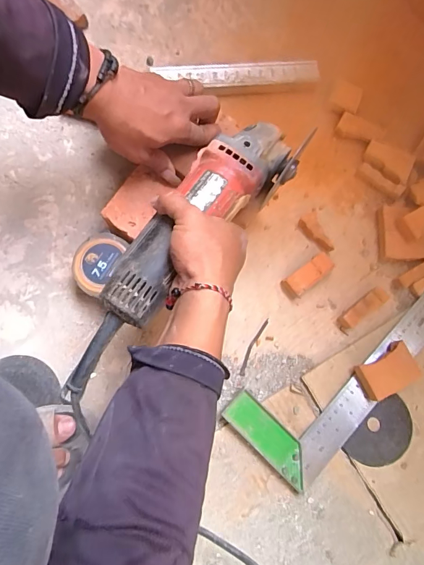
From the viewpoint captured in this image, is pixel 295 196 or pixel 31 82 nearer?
pixel 31 82

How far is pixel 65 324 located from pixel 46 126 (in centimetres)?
26.2

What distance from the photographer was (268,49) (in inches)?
20.51

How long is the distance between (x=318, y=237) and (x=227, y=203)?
0.169 m

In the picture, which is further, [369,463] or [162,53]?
[162,53]

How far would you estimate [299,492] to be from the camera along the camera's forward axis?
41.3cm

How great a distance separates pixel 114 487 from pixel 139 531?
0.027 m

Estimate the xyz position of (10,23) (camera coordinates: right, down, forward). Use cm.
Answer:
(-13.7, -17.5, 26.1)

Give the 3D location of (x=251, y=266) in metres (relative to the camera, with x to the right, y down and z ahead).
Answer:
(0.049, -0.020, 0.473)

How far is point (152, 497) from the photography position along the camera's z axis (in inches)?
8.59

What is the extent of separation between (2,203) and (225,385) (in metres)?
0.354

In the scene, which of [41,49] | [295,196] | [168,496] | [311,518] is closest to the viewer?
[168,496]

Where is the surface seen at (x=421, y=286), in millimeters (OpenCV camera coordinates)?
(253, 5, 467)

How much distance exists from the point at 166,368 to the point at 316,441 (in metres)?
0.247

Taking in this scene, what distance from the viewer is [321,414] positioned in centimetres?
43.2

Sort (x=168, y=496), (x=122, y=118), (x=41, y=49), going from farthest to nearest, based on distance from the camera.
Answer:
(x=122, y=118) → (x=41, y=49) → (x=168, y=496)

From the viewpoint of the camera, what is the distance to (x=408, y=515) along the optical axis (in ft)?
1.353

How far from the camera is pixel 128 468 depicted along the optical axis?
22.7 cm

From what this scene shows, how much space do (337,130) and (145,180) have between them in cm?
26.0

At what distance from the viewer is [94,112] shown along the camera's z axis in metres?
0.344

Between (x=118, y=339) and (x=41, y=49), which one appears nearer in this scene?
(x=41, y=49)

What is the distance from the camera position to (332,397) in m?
0.437

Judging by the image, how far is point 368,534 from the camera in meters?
0.408
